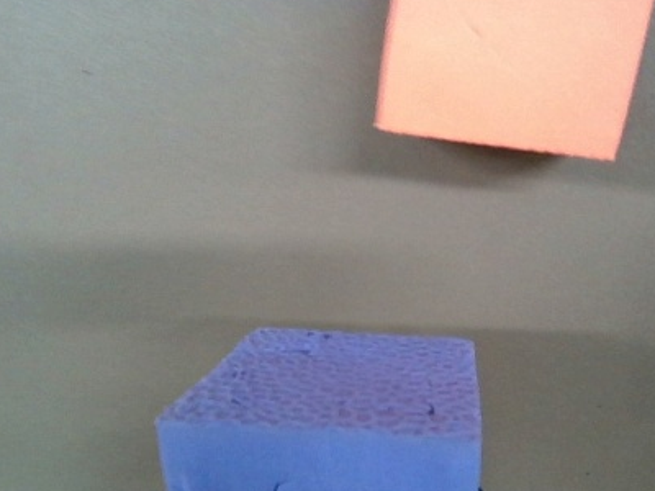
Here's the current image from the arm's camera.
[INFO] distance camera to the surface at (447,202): 0.22 meters.
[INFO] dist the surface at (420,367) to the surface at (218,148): 0.12 meters.
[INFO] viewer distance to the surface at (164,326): 0.25 meters.
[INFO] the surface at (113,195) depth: 0.24 meters.
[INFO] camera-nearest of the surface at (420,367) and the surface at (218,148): The surface at (420,367).
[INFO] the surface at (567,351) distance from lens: 0.22 meters.
